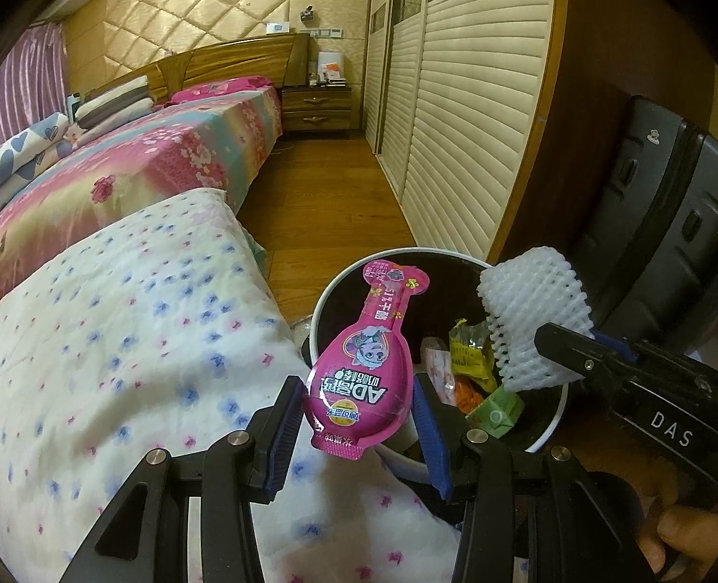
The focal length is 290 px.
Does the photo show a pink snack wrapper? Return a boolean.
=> true
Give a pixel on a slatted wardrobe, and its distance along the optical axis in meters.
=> column 457, row 126, 0.734 m
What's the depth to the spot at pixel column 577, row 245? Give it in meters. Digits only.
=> 0.516
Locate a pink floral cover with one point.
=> column 165, row 150
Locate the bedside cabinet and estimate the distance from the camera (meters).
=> column 318, row 105, 2.035 m
